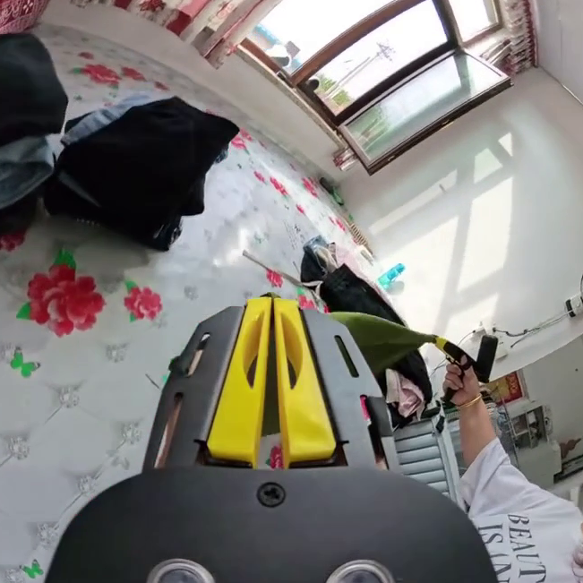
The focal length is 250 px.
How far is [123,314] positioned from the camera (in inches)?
16.92

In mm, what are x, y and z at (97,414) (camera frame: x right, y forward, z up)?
(-319, 307, -201)

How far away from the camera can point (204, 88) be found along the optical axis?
48.37 inches

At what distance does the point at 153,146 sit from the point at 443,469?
243.7cm

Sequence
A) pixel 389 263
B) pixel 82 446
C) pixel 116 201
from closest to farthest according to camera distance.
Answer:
pixel 82 446
pixel 116 201
pixel 389 263

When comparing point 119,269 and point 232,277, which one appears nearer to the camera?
point 119,269

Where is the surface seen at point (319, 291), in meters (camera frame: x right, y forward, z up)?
(0.119, 1.076, 0.001)

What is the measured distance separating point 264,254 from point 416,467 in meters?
2.008

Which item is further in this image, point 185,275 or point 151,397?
point 185,275

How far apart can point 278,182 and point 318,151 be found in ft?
2.726

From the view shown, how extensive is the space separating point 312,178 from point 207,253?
1.679 meters

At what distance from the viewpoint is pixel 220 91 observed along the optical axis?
50.70 inches

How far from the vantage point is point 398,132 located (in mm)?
1753

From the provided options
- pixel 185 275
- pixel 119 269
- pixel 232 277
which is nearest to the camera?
pixel 119 269

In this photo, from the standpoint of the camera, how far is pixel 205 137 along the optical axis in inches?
17.39

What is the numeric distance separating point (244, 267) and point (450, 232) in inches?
69.05

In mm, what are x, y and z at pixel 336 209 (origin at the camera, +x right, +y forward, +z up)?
(397, 2138, 724)

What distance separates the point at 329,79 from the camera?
160.6 cm

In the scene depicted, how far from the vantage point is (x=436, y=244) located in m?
1.828

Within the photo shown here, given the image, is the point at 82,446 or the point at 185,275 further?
the point at 185,275

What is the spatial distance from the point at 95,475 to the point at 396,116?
258.1 centimetres

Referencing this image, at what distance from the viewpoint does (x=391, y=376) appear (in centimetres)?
108.5

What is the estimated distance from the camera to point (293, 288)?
0.953 m
